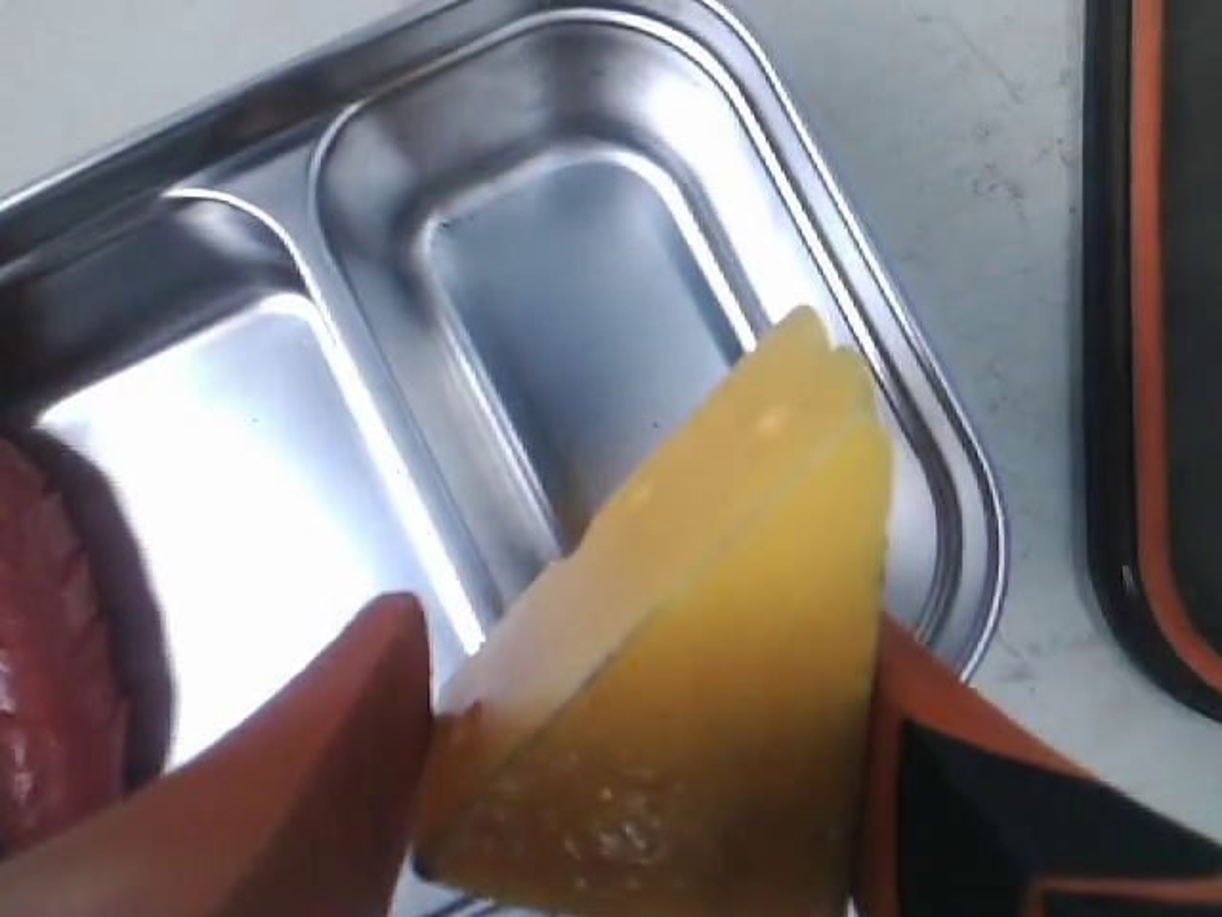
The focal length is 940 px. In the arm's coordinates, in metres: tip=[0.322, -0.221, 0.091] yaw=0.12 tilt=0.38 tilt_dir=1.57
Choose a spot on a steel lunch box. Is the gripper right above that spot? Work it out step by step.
Steel lunch box: at (948, 503)
Going straight down, the gripper lands at: (621, 666)
Gap right in the image ≈ 0.059 m
Gap up in the image ≈ 0.017 m
Image right, in the arm's axes = (cos(yaw), sin(yaw)) = (cos(0.12), sin(0.12)) = (0.993, 0.120)
Image up, in the arm's axes = (-sin(yaw), cos(yaw)) = (-0.120, 0.993)
Move = gap right × image right + gap up × image up = 0.059 × (0.993, 0.120) + 0.017 × (-0.120, 0.993) = (0.057, 0.024) m
Goal = tip + move = (0.322, -0.221) + (0.057, 0.024) = (0.379, -0.197) m
Distance to move = √(0.057² + 0.024²) = 0.062 m
Lined up (within 0.02 m)? 0.062 ≥ 0.02, so no
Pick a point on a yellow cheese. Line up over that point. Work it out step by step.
Yellow cheese: at (695, 669)
Going straight down, the gripper lands at: (621, 666)
Gap right in the image ≈ 0.006 m
Gap up in the image ≈ 0.005 m
Image right, in the arm's axes = (cos(yaw), sin(yaw)) = (cos(0.12), sin(0.12)) = (0.993, 0.120)
Image up, in the arm's axes = (-sin(yaw), cos(yaw)) = (-0.120, 0.993)
Move = gap right × image right + gap up × image up = 0.006 × (0.993, 0.120) + 0.005 × (-0.120, 0.993) = (0.005, 0.006) m
Goal = tip + move = (0.322, -0.221) + (0.005, 0.006) = (0.327, -0.215) m
Distance to move = √(0.005² + 0.006²) = 0.008 m
Lined up before moving (within 0.02 m)? 0.008 < 0.02, so yes
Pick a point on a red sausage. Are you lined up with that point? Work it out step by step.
Red sausage: at (44, 650)
Going straight down, the gripper lands at: (621, 666)
Gap right in the image ≈ -0.113 m
Gap up in the image ≈ -0.016 m
Image right, in the arm's axes = (cos(yaw), sin(yaw)) = (cos(0.12), sin(0.12)) = (0.993, 0.120)
Image up, in the arm's axes = (-sin(yaw), cos(yaw)) = (-0.120, 0.993)
Move = gap right × image right + gap up × image up = -0.113 × (0.993, 0.120) + (-0.016) × (-0.120, 0.993) = (-0.110, -0.029) m
Goal = tip + move = (0.322, -0.221) + (-0.110, -0.029) = (0.212, -0.250) m
Distance to move = √((-0.110)² + (-0.029)²) = 0.114 m
Lined up (within 0.02 m)? 0.114 ≥ 0.02, so no
